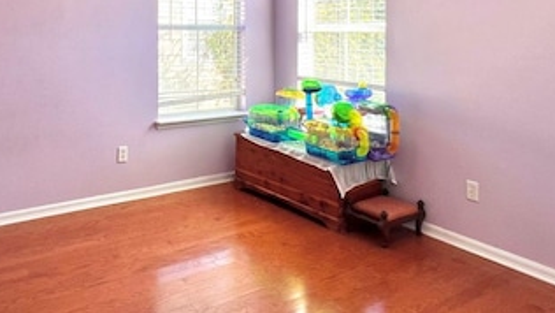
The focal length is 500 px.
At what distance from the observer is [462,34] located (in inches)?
124

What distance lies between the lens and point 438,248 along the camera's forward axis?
329 centimetres

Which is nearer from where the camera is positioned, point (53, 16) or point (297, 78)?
point (53, 16)

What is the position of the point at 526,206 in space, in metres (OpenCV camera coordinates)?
(1.32, 0.25, 3.04)

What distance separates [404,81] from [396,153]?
1.62 ft

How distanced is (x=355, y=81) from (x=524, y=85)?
1.24 meters

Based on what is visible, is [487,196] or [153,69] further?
[153,69]

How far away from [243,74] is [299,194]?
129 centimetres

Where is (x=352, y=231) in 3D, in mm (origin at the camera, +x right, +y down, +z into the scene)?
(456, 469, 3454)

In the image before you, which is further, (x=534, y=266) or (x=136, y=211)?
(x=136, y=211)

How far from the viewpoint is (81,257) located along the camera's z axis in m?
2.81

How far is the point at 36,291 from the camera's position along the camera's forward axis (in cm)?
242

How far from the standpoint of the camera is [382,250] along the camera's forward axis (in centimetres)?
318

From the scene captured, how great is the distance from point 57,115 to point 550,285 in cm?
309

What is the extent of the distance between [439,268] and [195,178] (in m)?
2.01

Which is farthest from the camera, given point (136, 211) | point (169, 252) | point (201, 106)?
point (201, 106)

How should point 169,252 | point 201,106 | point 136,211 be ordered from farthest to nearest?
point 201,106
point 136,211
point 169,252

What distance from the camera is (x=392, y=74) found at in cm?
359

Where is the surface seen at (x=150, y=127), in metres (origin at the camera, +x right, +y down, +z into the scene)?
(-1.01, -0.23, 3.84)

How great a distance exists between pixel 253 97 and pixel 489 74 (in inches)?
78.0

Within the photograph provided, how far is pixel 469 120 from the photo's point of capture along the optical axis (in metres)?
3.22

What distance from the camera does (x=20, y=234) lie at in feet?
10.1

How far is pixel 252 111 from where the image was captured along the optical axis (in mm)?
4122
